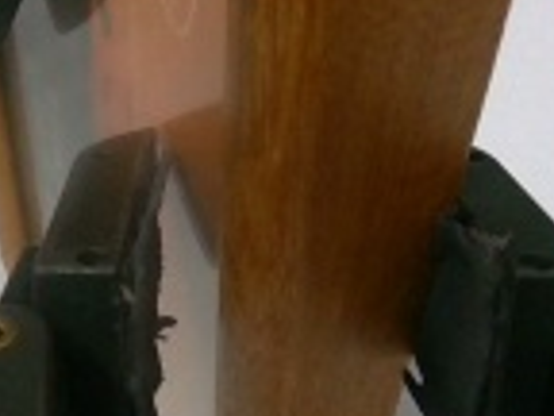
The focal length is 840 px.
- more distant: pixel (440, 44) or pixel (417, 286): pixel (417, 286)
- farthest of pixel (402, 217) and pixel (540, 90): pixel (540, 90)
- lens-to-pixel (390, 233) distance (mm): 81
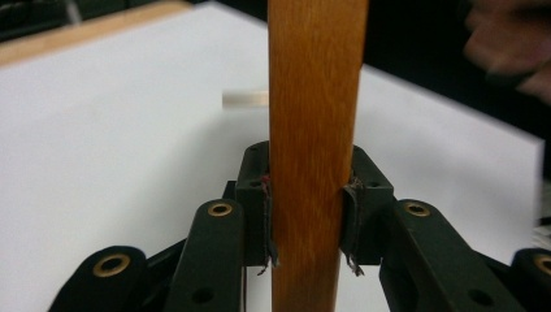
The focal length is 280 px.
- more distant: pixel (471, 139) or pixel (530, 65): pixel (471, 139)
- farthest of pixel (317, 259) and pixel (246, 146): pixel (246, 146)
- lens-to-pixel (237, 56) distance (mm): 369
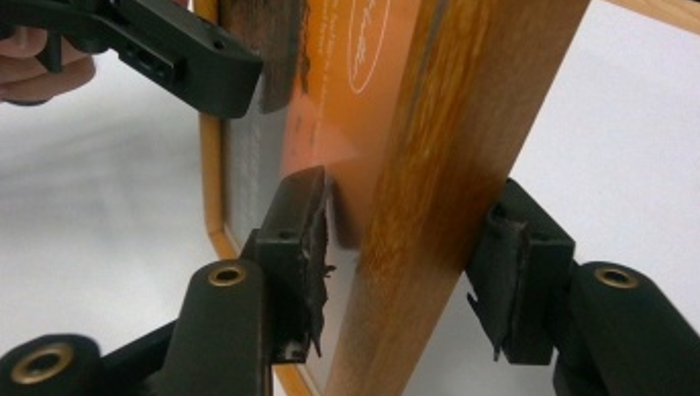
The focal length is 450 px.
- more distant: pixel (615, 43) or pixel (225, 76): pixel (615, 43)
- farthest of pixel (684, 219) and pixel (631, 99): pixel (631, 99)
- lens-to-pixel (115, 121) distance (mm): 297
